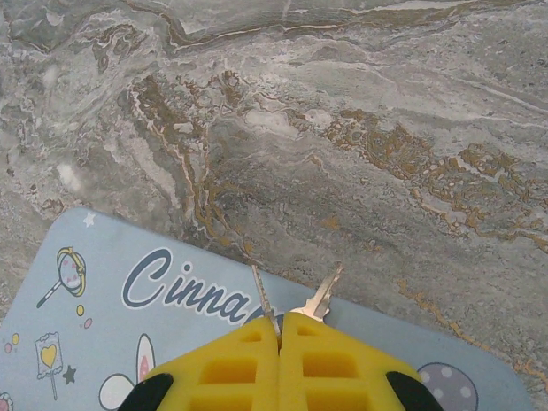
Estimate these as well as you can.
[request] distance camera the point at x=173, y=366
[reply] 6.7 cm
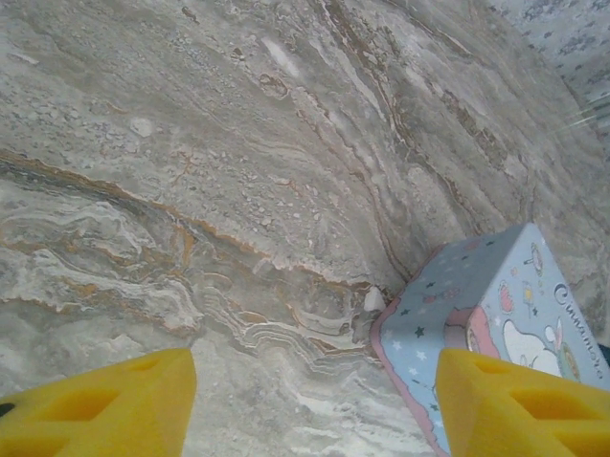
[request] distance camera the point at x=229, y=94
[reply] 22.6 cm
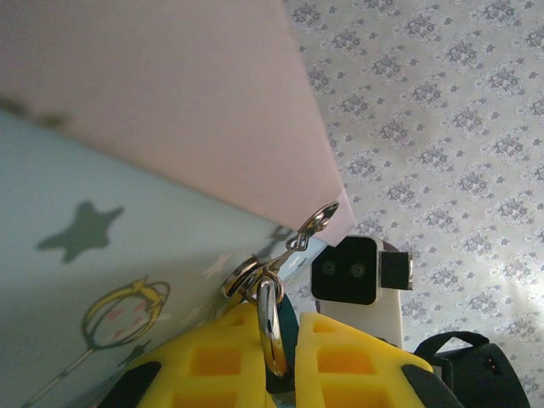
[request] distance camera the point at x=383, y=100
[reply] 60.9 cm
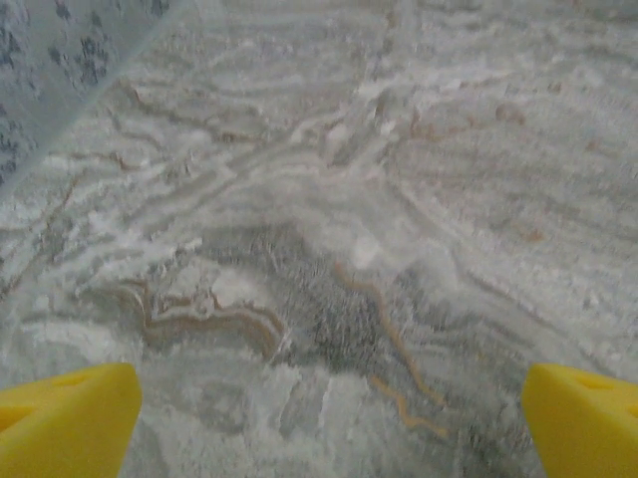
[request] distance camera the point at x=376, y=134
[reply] 19.5 cm
